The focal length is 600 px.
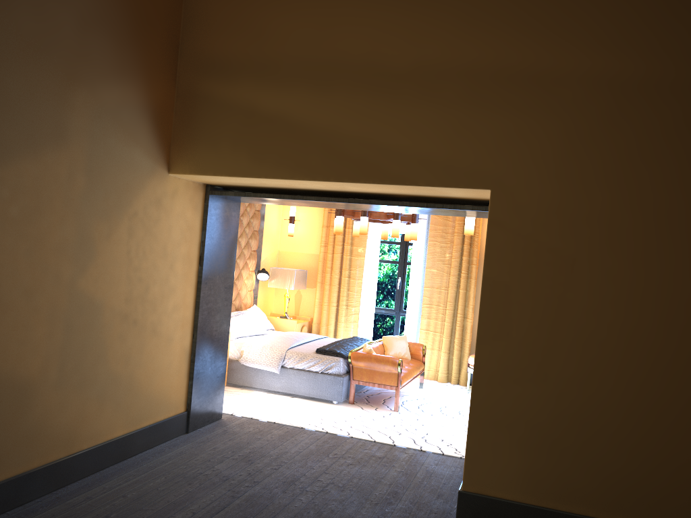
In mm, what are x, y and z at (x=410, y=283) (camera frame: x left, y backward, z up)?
(-967, -8884, -179)

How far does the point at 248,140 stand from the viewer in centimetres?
450

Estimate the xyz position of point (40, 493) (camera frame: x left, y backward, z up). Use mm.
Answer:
(1904, -3738, -1386)

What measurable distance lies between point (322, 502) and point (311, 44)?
3.23 m

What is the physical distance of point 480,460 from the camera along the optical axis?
395cm

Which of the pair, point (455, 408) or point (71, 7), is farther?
point (455, 408)

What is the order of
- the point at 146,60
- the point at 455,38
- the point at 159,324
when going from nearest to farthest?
the point at 455,38 < the point at 146,60 < the point at 159,324

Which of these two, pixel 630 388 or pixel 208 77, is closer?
pixel 630 388

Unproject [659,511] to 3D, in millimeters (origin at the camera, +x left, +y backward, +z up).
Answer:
(-1898, -3614, -1451)

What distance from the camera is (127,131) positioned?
4.22 m

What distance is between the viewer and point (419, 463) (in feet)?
16.6

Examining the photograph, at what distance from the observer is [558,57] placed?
12.5 ft

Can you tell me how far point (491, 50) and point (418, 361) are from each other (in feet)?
15.9

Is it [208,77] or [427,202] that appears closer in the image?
[208,77]

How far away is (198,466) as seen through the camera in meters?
4.51

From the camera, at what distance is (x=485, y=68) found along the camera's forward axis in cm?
396

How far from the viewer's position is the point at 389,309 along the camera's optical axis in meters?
9.34

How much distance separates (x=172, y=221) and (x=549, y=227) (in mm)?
2878

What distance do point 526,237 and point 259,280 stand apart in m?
5.82

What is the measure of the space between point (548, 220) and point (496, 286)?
0.53 meters

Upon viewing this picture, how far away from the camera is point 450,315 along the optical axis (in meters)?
8.57

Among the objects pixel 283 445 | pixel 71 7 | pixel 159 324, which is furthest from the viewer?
pixel 283 445

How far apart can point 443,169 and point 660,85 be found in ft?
4.54
